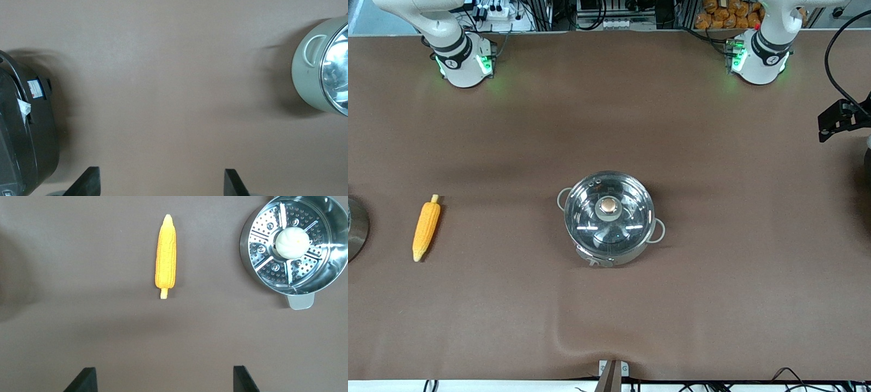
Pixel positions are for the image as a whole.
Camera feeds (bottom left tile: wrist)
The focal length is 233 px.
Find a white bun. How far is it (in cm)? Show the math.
Location: (291, 241)
Edge pixels: (292, 227), (292, 259)
Size in pixels = 259 - 227 = 32 px
Real size ≈ 7.7 cm
Depth = focal length · real size / size in pixels = 233 · 7.7 / 32 = 56.1 cm
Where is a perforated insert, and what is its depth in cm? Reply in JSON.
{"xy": [315, 236], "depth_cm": 58.0}
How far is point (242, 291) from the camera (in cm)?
60.7
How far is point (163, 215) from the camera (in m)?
0.58
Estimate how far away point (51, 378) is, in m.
0.64
